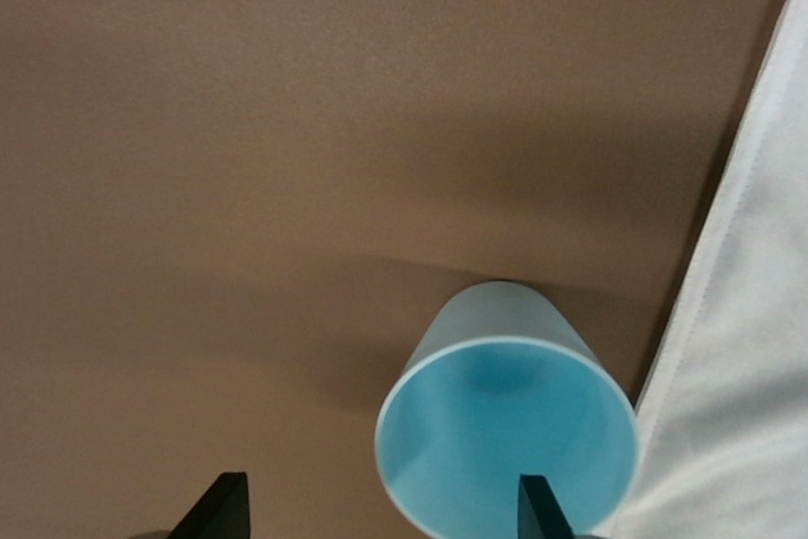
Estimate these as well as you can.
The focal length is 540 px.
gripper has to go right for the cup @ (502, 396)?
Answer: yes
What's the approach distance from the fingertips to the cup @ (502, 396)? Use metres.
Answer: about 0.075 m
